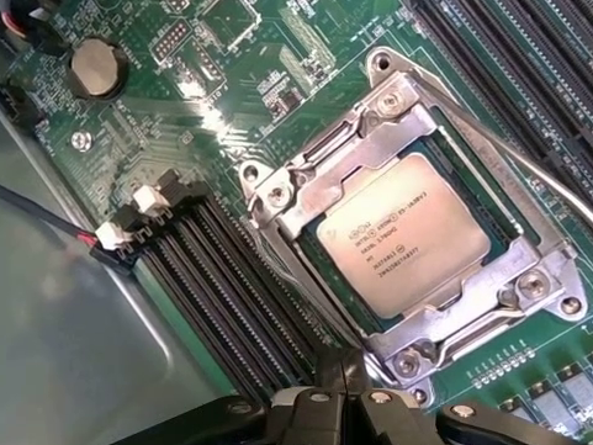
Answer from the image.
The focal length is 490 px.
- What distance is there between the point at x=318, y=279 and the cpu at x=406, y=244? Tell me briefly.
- It's about 0.031 m.
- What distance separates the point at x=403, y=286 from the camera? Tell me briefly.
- 0.151 m or so.
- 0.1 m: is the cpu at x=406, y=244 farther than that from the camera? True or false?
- true
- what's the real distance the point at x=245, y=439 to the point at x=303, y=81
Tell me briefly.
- Close to 0.111 m.
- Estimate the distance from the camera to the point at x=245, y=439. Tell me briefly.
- 0.096 m.
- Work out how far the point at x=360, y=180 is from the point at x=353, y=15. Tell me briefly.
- I get 0.052 m.
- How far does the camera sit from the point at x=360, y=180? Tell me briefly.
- Around 0.152 m.
